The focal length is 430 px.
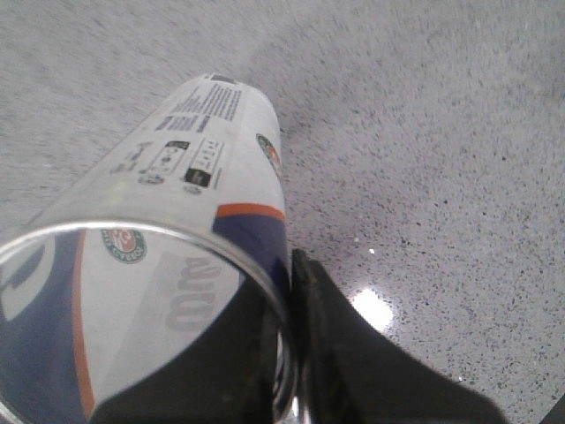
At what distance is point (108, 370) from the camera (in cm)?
13.8

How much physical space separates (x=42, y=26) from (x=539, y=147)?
40.7cm

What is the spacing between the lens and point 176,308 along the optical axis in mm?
153

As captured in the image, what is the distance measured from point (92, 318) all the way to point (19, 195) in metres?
0.228

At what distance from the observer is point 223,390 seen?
0.208 ft

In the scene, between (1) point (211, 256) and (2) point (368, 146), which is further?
(2) point (368, 146)

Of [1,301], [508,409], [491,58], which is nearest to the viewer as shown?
[1,301]

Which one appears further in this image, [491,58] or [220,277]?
[491,58]

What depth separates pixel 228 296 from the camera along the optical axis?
0.158m

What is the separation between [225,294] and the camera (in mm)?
159

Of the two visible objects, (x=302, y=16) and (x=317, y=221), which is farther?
(x=302, y=16)

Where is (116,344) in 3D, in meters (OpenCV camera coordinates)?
(-0.056, 0.051, 0.146)

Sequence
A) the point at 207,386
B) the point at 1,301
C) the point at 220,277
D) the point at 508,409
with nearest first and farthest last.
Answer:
the point at 207,386, the point at 1,301, the point at 220,277, the point at 508,409

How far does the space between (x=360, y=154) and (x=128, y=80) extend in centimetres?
19.3

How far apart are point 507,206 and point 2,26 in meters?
0.426

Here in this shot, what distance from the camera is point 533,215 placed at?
32.1 centimetres

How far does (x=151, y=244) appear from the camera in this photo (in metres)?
0.160

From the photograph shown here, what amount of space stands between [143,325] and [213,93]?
0.105 meters

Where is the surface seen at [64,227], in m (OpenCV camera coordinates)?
(-0.048, 0.008, 0.095)

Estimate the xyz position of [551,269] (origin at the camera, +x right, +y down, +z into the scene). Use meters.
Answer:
(0.192, 0.055, 0.313)

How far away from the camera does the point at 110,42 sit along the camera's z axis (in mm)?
355

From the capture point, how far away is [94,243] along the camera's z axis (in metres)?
0.147

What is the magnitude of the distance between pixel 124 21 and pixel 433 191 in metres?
0.283
